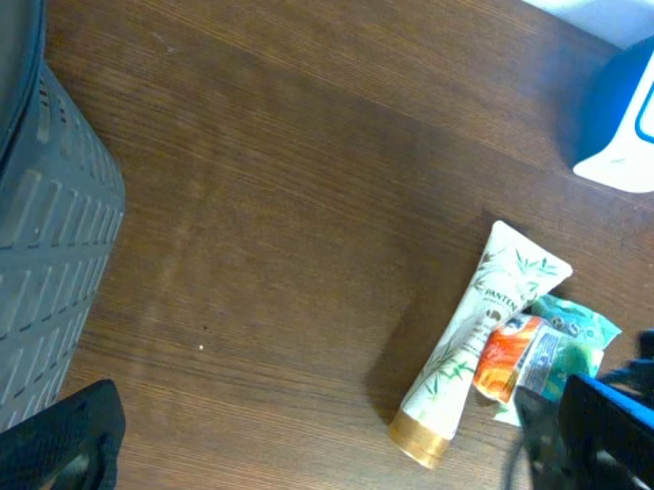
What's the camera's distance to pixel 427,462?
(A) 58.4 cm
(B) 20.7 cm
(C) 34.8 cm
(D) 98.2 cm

(C)

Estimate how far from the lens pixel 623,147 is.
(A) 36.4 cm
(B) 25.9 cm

(A)

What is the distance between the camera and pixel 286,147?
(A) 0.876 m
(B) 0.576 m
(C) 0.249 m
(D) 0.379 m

(D)

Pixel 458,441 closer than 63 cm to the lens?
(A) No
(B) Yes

(B)

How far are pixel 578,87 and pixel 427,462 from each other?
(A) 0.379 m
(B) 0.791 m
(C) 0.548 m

(A)

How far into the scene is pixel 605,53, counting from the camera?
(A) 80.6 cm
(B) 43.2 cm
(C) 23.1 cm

(B)

